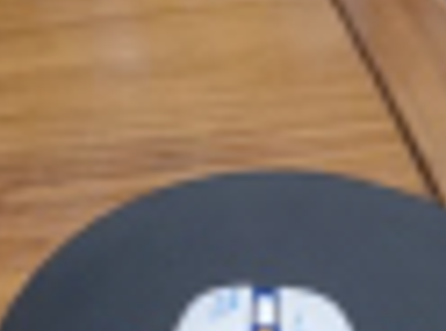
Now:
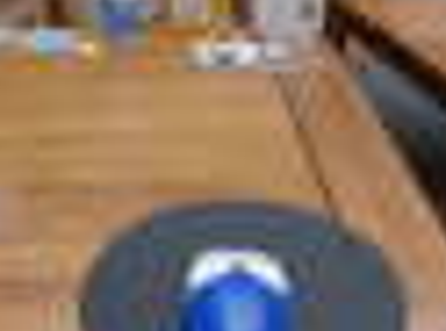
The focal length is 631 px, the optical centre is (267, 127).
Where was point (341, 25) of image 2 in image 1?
out of view
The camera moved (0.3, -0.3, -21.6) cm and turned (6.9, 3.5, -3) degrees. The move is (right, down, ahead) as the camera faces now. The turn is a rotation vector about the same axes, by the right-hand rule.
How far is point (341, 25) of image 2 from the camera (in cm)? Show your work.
In image 1: out of view, so can't triangulate
Depth ≈ 145.2 cm
